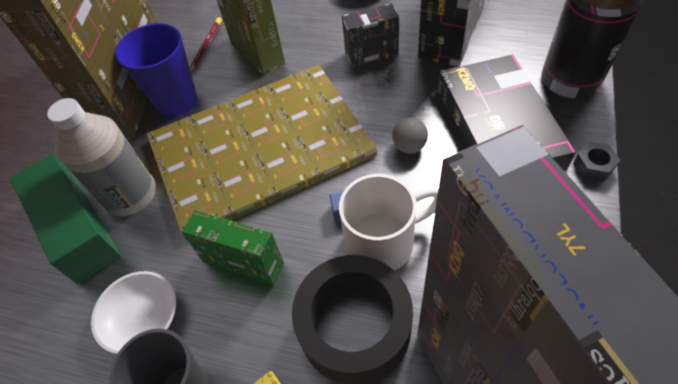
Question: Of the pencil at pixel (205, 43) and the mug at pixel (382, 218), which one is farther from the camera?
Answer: pencil

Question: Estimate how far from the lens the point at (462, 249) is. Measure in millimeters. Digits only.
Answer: 276

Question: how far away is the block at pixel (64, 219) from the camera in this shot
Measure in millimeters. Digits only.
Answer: 537

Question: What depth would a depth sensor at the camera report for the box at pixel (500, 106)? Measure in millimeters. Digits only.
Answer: 596

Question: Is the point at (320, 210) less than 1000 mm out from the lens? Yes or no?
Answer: yes

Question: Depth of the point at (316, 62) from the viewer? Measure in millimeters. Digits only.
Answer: 715

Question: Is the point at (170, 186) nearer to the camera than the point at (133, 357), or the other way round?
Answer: point at (133, 357)

